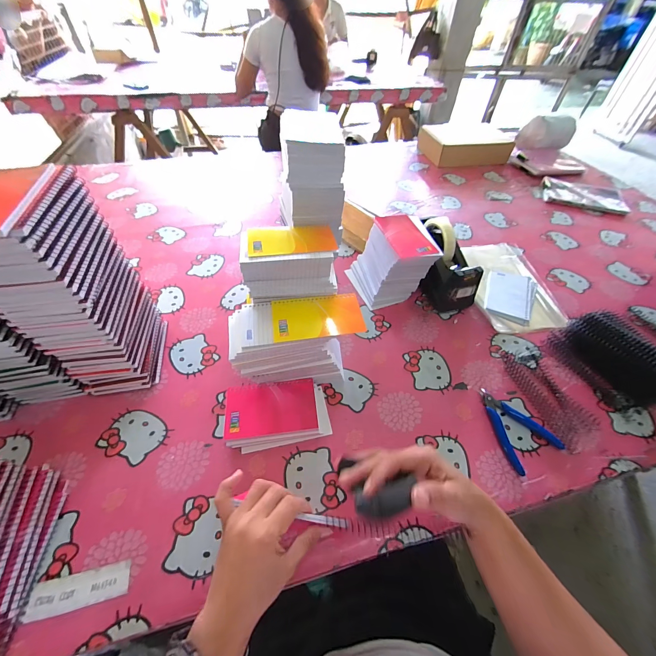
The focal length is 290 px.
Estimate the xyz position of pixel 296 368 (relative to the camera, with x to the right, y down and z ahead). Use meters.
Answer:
(-0.048, 0.062, 0.444)

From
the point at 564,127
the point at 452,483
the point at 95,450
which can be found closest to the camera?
the point at 452,483

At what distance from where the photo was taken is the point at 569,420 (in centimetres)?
44.5

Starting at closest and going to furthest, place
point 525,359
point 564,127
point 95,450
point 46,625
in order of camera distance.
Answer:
point 46,625
point 95,450
point 525,359
point 564,127

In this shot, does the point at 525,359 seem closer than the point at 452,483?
No

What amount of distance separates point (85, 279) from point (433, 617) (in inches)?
24.70

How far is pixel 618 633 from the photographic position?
92.6 centimetres

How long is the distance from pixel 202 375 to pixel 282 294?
19.6 cm

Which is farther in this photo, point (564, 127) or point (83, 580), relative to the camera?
point (564, 127)

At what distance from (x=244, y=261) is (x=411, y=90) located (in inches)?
82.26

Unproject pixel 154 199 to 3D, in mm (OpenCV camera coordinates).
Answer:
(-514, -381, 864)

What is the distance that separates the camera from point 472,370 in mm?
503

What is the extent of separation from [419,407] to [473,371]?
0.125 meters

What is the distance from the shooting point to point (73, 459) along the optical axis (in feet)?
1.313

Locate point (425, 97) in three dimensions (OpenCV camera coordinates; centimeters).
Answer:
(61.6, -144.9, 183.5)

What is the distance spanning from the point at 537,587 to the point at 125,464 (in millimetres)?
492

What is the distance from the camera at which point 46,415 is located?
43.9 cm

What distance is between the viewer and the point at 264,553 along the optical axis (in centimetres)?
25.4

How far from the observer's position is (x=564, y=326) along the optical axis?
1.778ft

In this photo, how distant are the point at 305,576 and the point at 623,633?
131.7 cm

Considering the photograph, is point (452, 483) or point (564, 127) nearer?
point (452, 483)

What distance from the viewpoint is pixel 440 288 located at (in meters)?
0.569

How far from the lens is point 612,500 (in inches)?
42.78
